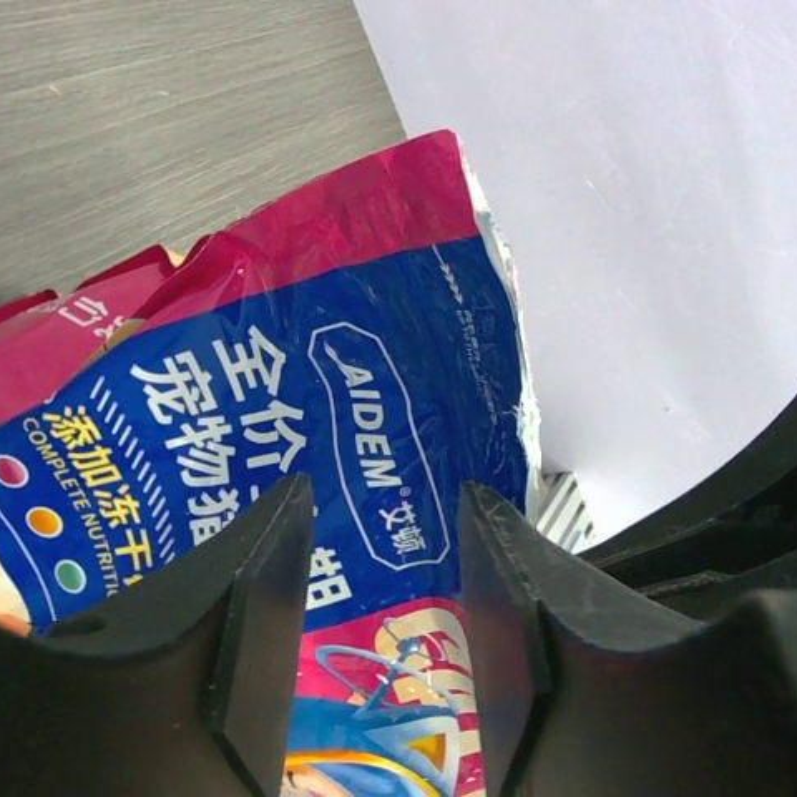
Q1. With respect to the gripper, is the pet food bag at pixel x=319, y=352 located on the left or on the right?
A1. Left.

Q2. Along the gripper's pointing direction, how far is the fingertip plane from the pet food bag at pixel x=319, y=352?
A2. 5 cm.

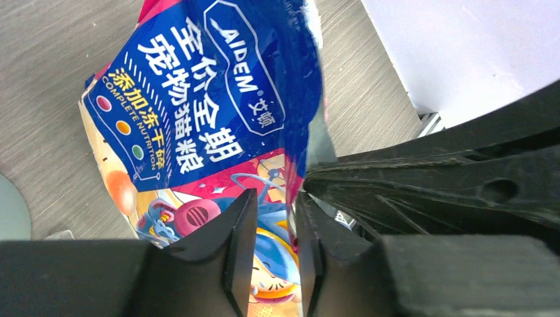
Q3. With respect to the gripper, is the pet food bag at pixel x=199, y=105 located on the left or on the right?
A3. Left.

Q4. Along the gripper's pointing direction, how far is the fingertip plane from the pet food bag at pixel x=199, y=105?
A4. 4 cm.

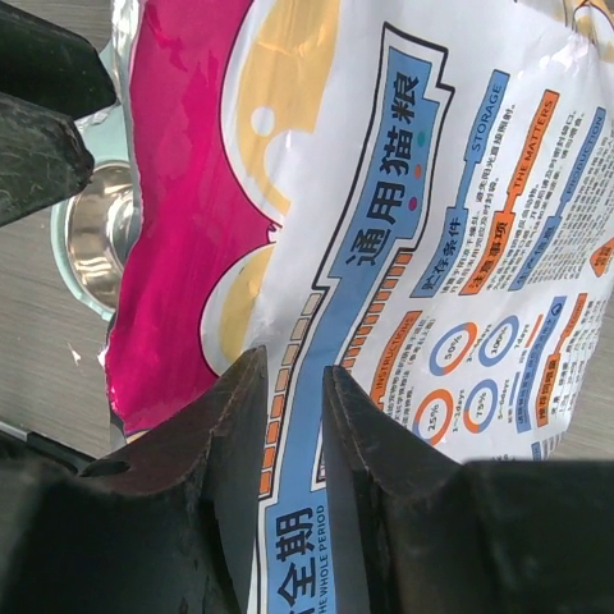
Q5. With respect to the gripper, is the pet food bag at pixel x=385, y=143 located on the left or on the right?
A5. Right.

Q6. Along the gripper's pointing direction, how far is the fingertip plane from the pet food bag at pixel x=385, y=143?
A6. 3 cm.

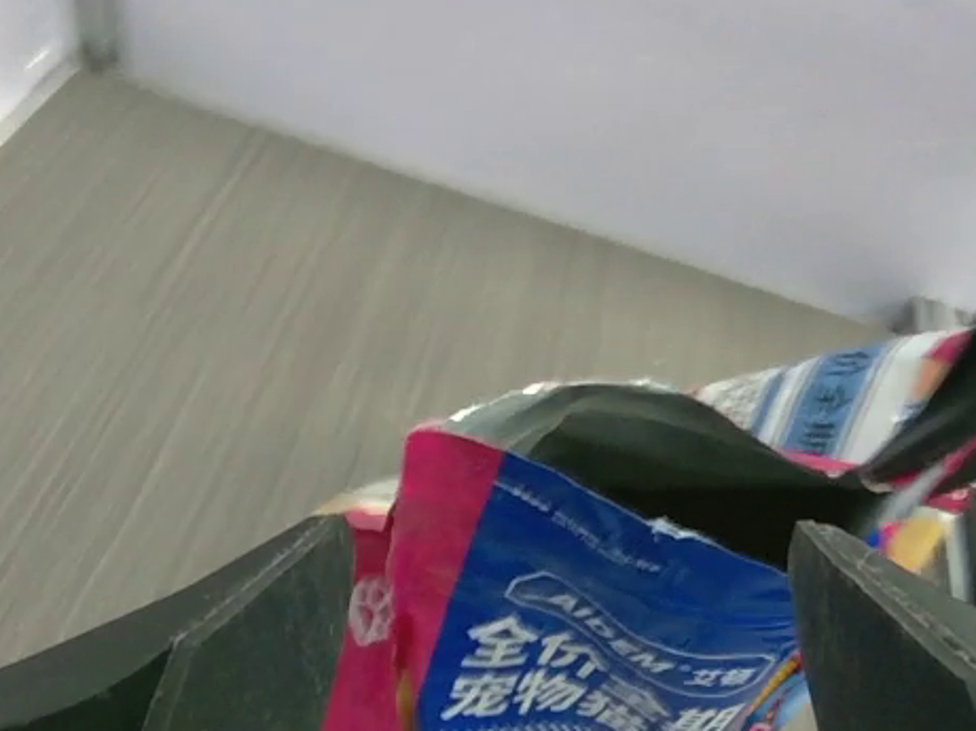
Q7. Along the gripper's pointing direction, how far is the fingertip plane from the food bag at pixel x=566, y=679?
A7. 2 cm.

